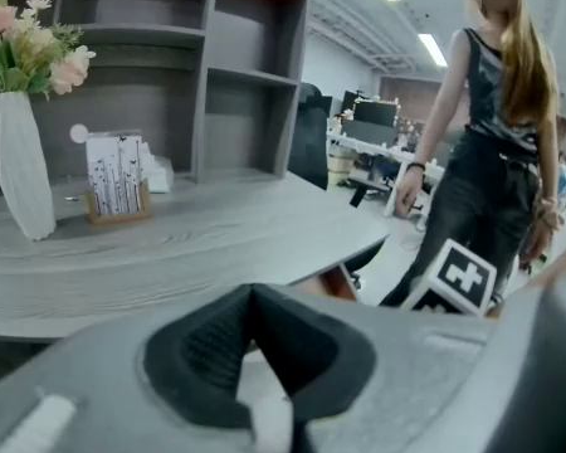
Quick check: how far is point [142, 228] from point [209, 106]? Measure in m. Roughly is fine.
0.38 meters.
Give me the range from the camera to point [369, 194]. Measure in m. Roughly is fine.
2.66 meters.
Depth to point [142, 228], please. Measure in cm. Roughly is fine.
24 centimeters.
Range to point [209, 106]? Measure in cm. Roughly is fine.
42 centimeters.
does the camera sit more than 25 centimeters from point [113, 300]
No.
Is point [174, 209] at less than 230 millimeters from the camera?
No.
